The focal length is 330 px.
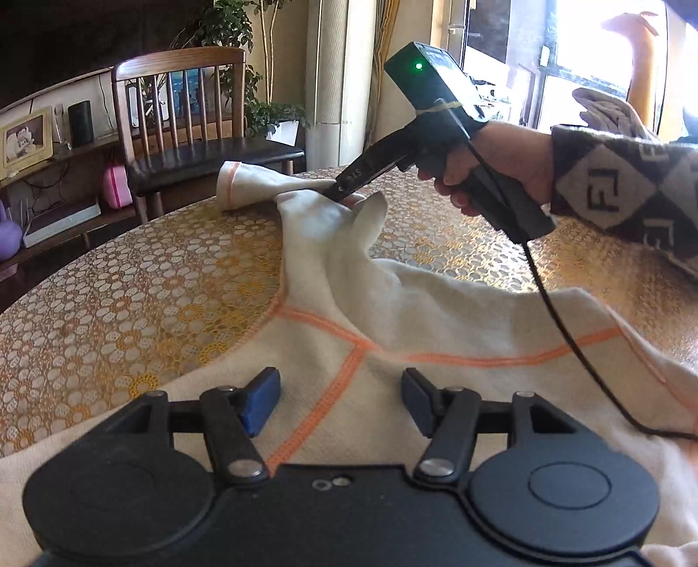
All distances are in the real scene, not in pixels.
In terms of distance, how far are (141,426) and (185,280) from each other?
0.181 m

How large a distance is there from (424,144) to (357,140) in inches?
61.63

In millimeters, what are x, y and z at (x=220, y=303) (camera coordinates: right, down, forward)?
(-87, 2, 219)

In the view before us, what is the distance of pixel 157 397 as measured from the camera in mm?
90

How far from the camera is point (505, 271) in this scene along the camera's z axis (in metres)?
0.280

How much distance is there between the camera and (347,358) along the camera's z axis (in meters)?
0.162

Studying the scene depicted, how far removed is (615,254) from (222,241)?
512mm

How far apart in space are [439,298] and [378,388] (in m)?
0.100

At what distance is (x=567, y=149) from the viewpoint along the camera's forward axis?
0.569ft

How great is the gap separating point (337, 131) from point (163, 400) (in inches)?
64.58

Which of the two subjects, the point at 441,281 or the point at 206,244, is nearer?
the point at 441,281

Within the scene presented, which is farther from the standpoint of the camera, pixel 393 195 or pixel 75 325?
pixel 393 195

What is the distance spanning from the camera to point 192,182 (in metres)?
0.614

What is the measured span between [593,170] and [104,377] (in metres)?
0.351

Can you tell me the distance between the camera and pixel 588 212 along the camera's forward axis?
185 mm

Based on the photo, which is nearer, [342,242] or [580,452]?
[580,452]

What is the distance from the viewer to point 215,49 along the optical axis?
74.3 centimetres

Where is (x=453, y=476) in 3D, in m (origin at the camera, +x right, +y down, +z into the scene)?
(0.022, 0.036, 0.057)

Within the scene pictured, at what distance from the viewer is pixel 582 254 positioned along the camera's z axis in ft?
1.092

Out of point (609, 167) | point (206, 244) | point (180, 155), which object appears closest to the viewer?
point (609, 167)

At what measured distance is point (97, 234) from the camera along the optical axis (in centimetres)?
120.9

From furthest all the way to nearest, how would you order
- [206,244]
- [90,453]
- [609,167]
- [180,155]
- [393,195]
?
[180,155] > [393,195] > [206,244] > [609,167] > [90,453]

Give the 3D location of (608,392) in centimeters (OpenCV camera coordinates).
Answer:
(16.1, 5.6, 14.4)
